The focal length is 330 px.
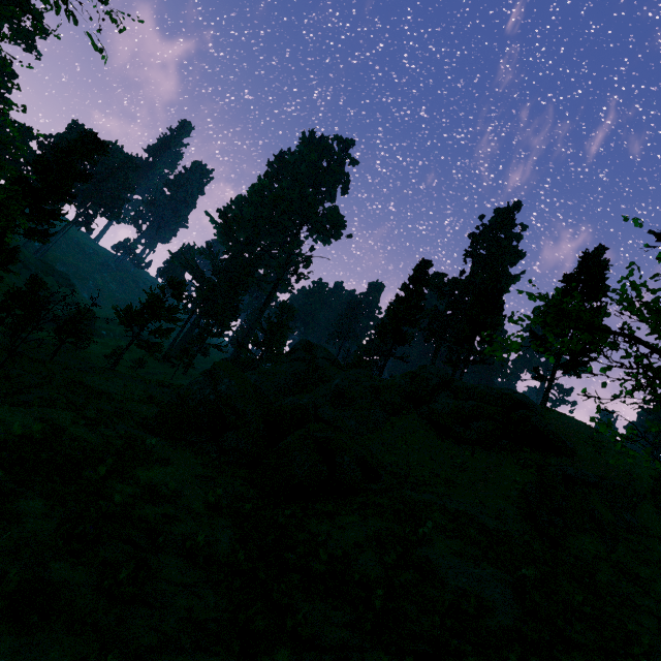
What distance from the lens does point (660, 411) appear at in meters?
65.4

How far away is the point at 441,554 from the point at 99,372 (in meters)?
32.7

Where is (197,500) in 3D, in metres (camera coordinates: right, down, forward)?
(-4.45, 5.69, 11.08)

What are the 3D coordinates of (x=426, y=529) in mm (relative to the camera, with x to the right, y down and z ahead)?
(3101, 6453, 10727)

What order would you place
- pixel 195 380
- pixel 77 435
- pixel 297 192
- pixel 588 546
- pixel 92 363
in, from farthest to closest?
1. pixel 297 192
2. pixel 92 363
3. pixel 195 380
4. pixel 588 546
5. pixel 77 435

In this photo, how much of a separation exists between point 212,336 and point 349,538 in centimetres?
5452

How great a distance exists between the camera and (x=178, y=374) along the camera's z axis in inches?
2180

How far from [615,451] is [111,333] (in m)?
70.8

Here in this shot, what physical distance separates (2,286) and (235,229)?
41.3 metres

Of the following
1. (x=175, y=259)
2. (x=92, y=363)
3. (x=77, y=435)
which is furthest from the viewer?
(x=175, y=259)

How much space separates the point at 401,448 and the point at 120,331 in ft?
205

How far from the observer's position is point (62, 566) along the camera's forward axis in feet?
18.6

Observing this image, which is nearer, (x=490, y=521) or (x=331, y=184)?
(x=490, y=521)

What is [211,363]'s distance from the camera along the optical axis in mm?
76938

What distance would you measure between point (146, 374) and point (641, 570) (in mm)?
55115

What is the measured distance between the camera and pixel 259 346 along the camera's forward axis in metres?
54.1

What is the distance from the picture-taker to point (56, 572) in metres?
5.46

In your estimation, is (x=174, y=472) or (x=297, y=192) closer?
(x=174, y=472)

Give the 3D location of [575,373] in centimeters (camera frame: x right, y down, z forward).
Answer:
(2043, 357, 2753)

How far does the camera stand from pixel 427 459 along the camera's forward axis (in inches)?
782

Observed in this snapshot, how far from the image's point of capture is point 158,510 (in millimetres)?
9211

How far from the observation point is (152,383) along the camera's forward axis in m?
32.5

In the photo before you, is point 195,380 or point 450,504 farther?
point 195,380
